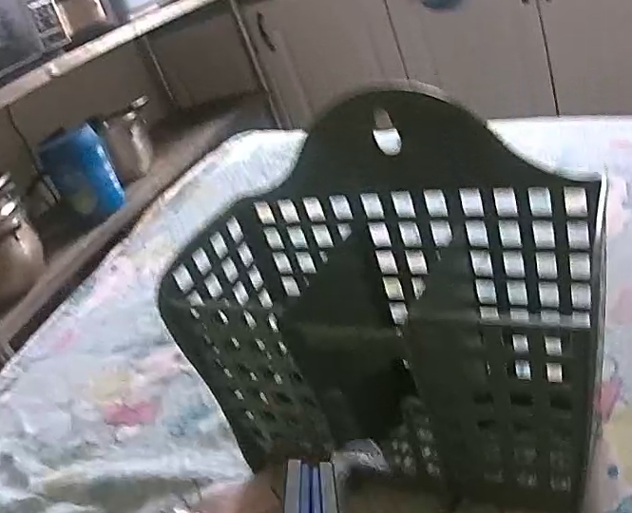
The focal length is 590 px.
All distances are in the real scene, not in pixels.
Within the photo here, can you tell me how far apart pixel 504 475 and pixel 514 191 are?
115 millimetres

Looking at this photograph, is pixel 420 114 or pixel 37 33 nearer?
pixel 420 114

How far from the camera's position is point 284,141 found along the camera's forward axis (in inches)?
27.21

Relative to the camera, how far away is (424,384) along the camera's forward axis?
8.03 inches

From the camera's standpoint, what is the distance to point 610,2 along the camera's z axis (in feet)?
4.243

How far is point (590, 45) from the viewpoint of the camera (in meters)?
1.383

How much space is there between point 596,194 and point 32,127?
153.9 centimetres

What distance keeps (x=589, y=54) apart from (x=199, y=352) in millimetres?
1518

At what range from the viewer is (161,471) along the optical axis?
1.013 feet

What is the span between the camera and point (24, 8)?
3.321ft

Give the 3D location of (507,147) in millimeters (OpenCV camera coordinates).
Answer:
(74, -44, 217)

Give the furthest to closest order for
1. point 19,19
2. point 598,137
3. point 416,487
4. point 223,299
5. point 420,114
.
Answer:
point 19,19, point 598,137, point 223,299, point 416,487, point 420,114

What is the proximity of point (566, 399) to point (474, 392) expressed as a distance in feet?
0.109

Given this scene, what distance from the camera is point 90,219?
1.182 metres

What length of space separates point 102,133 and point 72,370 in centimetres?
98.7

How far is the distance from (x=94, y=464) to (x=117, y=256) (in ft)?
0.983

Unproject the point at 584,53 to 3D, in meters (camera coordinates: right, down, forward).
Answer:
(0.720, -0.572, 1.406)

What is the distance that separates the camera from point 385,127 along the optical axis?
240mm

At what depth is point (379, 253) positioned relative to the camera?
0.894 feet

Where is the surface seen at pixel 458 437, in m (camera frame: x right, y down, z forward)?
(0.056, 0.069, 0.213)

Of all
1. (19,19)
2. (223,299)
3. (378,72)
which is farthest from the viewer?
(378,72)

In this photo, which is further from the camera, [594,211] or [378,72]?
[378,72]
